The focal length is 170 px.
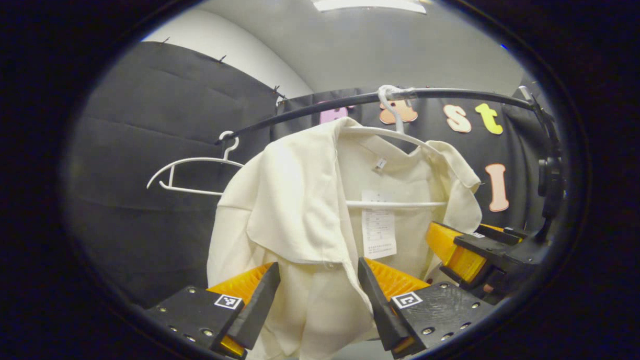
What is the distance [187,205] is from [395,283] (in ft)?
2.970

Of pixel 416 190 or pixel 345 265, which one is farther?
pixel 416 190

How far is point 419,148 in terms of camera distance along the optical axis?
0.221 m

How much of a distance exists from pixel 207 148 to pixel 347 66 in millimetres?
2463

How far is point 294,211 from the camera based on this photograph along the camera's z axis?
0.119 metres

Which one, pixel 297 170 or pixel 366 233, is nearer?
pixel 297 170

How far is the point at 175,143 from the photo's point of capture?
591mm

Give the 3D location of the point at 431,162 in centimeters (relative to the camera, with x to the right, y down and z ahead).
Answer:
(18.4, -3.2, 22.9)

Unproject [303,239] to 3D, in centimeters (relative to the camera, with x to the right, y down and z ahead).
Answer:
(-1.1, 4.6, 10.7)

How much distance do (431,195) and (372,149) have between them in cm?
13.0

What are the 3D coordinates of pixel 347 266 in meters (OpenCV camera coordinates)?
(0.019, 0.067, 0.099)

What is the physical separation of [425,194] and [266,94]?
4.754 feet

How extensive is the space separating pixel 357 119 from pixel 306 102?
1.570ft

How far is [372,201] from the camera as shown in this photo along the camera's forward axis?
0.194 m

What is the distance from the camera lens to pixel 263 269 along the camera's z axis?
0.120 meters

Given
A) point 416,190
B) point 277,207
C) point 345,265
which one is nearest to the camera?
point 345,265

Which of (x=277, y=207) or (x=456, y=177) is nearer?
(x=277, y=207)

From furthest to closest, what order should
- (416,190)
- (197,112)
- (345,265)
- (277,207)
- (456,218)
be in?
(197,112) > (416,190) > (456,218) > (277,207) > (345,265)

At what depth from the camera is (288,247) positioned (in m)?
0.110

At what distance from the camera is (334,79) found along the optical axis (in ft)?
7.862

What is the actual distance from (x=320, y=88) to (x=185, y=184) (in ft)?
9.590

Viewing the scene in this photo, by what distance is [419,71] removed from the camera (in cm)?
173.5

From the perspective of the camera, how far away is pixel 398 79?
2.063 metres
